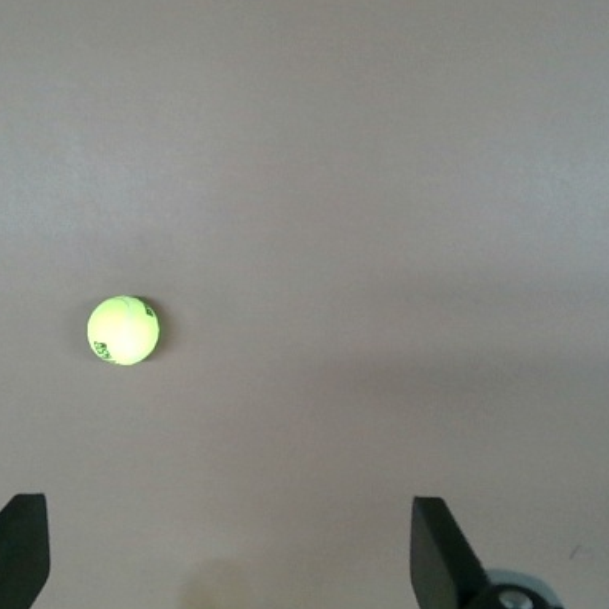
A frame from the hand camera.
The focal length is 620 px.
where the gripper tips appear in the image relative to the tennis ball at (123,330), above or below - below
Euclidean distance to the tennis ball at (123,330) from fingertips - 0.448 metres
